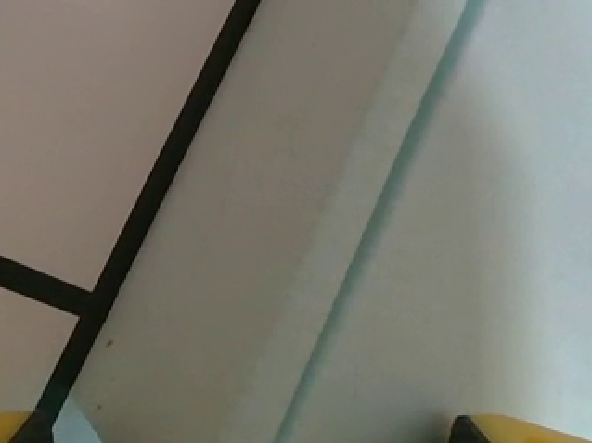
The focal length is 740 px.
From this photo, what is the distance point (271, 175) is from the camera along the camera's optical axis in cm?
9.4

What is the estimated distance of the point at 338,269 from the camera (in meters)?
0.084

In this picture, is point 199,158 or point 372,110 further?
point 199,158

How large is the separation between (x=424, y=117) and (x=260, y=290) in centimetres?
2.8

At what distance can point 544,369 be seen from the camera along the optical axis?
10.9 centimetres

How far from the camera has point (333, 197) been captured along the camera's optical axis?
8.3cm

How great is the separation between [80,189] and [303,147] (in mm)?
35

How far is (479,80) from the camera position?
9.1cm

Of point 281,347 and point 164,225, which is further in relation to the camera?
point 164,225

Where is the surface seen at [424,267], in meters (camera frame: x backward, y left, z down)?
(-0.091, -0.015, 0.006)

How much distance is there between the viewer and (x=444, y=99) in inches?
3.47

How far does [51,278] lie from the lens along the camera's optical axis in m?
0.104

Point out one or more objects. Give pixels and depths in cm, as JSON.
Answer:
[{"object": "paper box", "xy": [540, 197], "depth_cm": 10.1}]

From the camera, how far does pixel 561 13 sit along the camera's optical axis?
9.7cm

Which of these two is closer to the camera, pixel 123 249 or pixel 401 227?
pixel 401 227

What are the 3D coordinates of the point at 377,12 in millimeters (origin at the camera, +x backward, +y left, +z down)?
(-90, -10, -26)

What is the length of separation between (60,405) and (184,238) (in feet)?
0.107

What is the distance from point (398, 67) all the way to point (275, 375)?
37 millimetres
